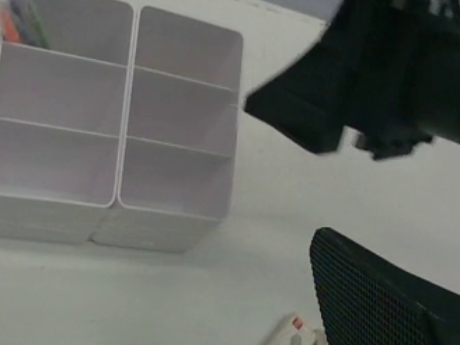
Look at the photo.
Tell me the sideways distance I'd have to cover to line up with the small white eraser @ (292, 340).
11.2 centimeters to the right

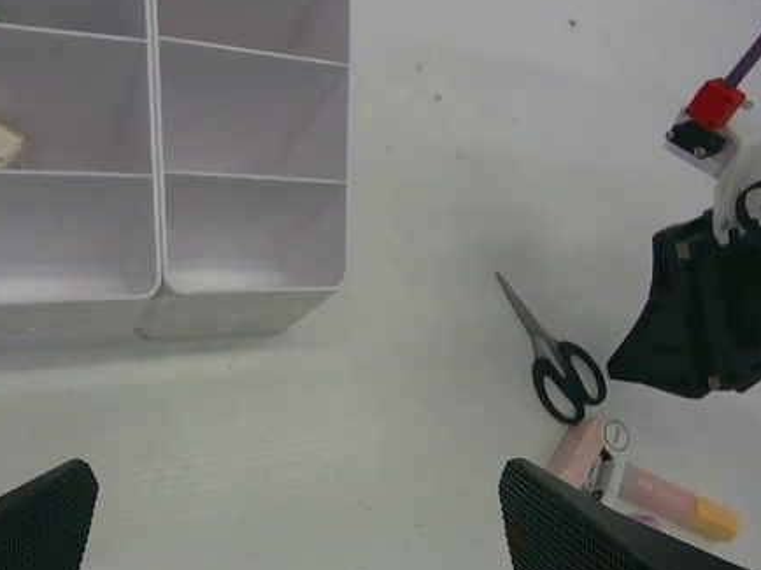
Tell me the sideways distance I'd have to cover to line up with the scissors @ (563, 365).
17.7 centimeters to the right

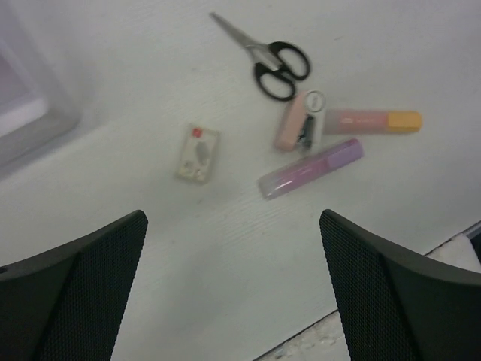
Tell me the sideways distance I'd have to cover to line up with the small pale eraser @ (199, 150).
3.5 centimeters to the left

